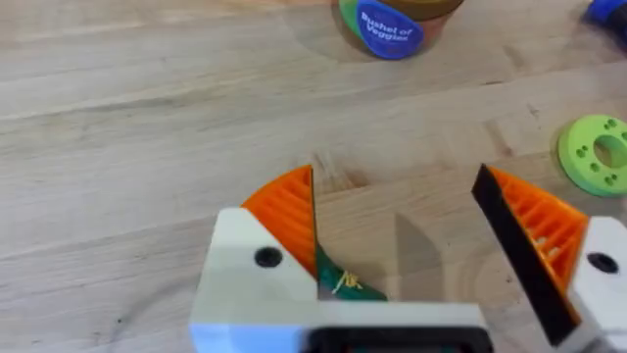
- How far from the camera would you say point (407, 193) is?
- 40.3 cm
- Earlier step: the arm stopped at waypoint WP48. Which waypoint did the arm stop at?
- The arm stopped at waypoint WP48.
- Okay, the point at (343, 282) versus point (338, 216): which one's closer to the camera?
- The point at (343, 282)
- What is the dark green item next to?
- It is next to the left orange finger of the gripper.
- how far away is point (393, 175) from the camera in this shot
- 40.4 cm
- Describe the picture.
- A gripper with white and orange fingers is over a pale wooden surface with a dark green item, a lime-green ring, a labelled container and a partly visible blue object.
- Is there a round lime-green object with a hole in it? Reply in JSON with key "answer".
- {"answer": "yes"}
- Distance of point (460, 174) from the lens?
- 42.3 cm
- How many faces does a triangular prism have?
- Five faces
